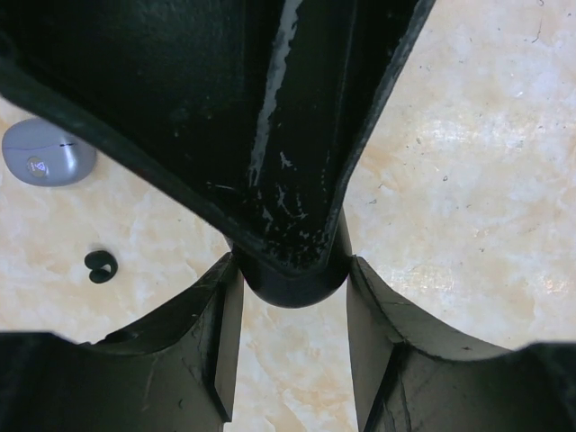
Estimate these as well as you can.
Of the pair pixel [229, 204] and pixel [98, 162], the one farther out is pixel [98, 162].
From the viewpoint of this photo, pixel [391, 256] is 10.2 inches away.
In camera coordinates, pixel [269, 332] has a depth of 11.7 inches.
